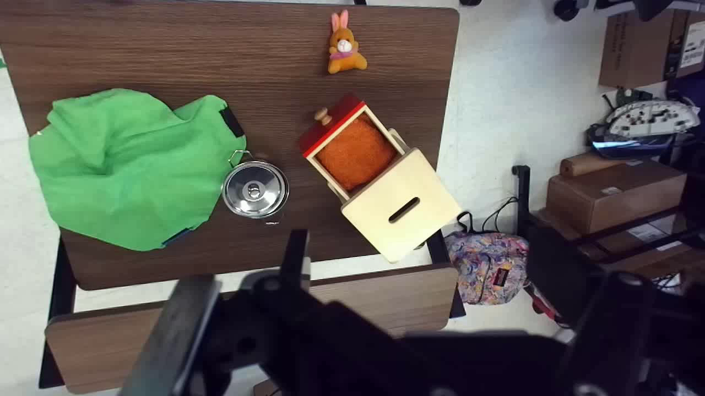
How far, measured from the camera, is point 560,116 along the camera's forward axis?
1550 mm

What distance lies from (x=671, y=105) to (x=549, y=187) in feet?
1.717

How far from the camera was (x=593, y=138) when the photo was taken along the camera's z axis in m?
1.601

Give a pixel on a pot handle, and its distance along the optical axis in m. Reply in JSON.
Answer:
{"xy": [238, 156], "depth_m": 0.638}

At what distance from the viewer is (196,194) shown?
0.649 metres

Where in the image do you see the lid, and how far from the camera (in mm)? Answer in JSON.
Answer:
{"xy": [252, 192], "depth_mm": 647}

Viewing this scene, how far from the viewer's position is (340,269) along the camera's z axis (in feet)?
4.772

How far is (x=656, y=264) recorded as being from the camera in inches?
55.36

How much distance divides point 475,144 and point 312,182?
98.6cm

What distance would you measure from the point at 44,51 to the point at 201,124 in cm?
20.2

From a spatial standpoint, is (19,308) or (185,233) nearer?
(185,233)

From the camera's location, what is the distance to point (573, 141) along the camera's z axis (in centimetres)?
161.8

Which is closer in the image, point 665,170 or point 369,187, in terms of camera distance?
point 369,187

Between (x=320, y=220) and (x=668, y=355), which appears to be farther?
(x=320, y=220)

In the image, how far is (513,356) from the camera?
85mm

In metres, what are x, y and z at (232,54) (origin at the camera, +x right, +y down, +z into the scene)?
(-0.169, -0.204, 0.567)

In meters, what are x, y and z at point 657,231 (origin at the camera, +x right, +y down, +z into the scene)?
(1.153, 0.122, 1.533)

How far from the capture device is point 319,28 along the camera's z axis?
57.8cm

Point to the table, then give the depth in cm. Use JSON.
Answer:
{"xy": [231, 54], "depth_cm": 56.7}

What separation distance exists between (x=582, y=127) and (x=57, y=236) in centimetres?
189.6
